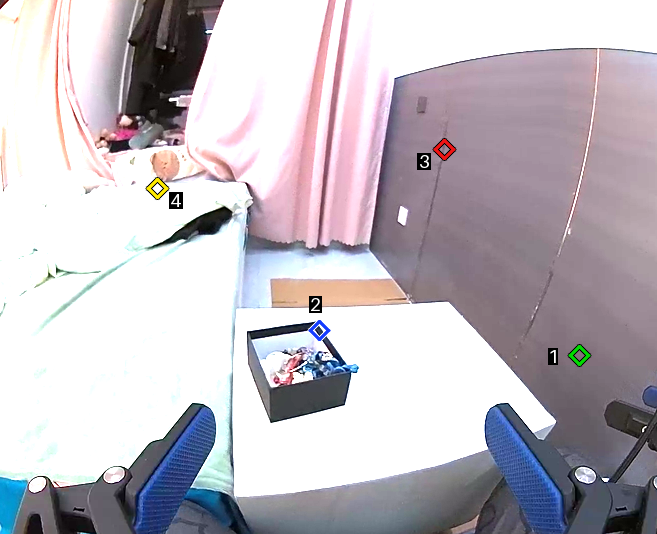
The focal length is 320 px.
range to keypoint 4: 121.7 centimeters
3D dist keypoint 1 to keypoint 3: 100.4 centimeters
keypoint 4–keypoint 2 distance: 114.4 centimeters
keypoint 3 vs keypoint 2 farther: keypoint 3
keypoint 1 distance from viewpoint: 60.7 centimeters
